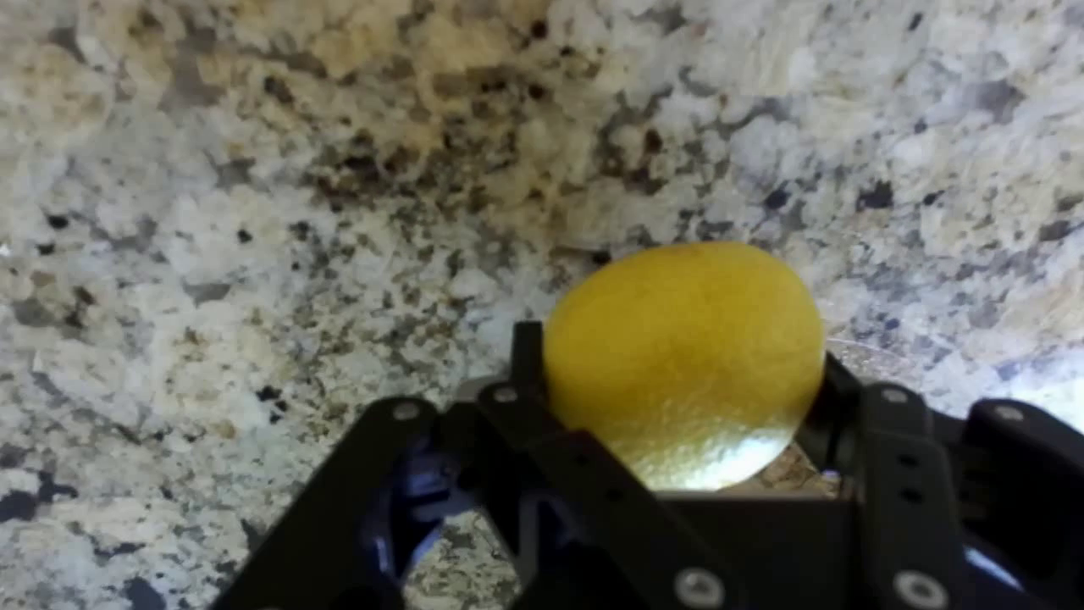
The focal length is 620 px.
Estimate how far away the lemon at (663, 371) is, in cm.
12.9
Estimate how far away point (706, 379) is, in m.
0.118
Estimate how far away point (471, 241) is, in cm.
17.9
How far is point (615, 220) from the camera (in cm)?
17.7
